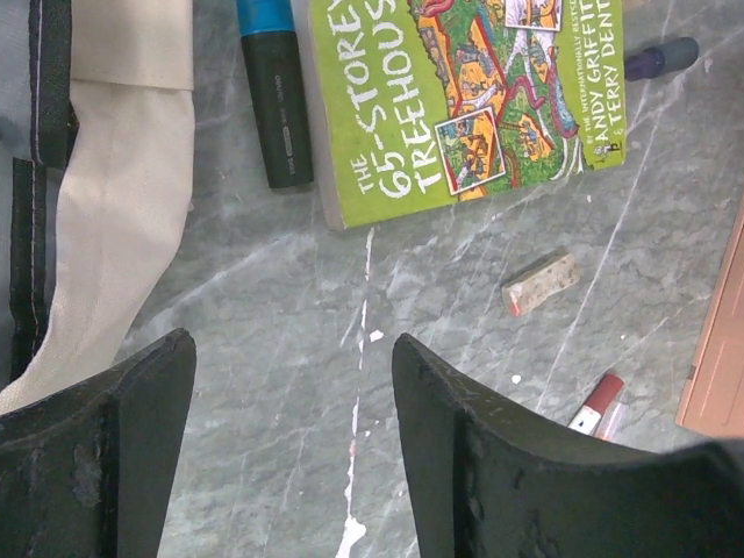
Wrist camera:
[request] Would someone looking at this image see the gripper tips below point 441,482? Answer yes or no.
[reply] No.
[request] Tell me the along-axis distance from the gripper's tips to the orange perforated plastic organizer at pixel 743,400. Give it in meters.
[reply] About 0.08 meters.
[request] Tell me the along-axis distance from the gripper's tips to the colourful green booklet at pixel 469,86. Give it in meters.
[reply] About 0.17 meters.
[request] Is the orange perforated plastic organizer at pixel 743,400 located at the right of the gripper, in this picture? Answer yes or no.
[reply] Yes.
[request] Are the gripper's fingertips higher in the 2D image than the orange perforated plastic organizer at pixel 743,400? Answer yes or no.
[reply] Yes.
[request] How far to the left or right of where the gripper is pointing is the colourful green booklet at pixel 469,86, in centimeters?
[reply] Right 9 centimeters.
